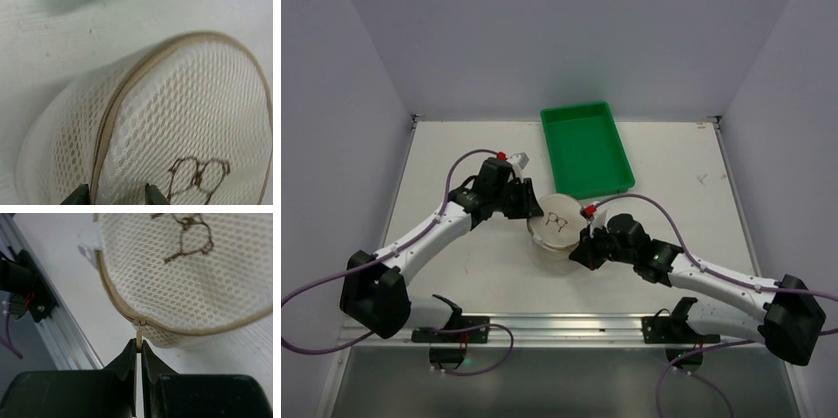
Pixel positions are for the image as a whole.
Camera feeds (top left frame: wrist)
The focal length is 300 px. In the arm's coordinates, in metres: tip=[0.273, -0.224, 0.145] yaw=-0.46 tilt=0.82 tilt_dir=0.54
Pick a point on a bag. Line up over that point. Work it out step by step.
Bag: at (195, 125)
Going straight down, the gripper lands at: (122, 185)
Offset right in the image ≈ 0.043 m
Offset up in the image ≈ 0.027 m
Image right, in the arm's axes = (cos(yaw), sin(yaw)) = (cos(-0.46), sin(-0.46)) = (0.896, -0.444)
Image up, in the arm's axes = (-sin(yaw), cos(yaw)) = (0.444, 0.896)
Move = offset right · image right + offset up · image up = 0.043 · (0.896, -0.444) + 0.027 · (0.444, 0.896) = (0.051, 0.005) m
Goal = tip + move = (0.273, -0.224) + (0.051, 0.005) = (0.324, -0.219) m
Distance to move = √(0.051² + 0.005²) = 0.051 m
Lined up before the move (within 0.02 m)? 0.051 ≥ 0.02, so no
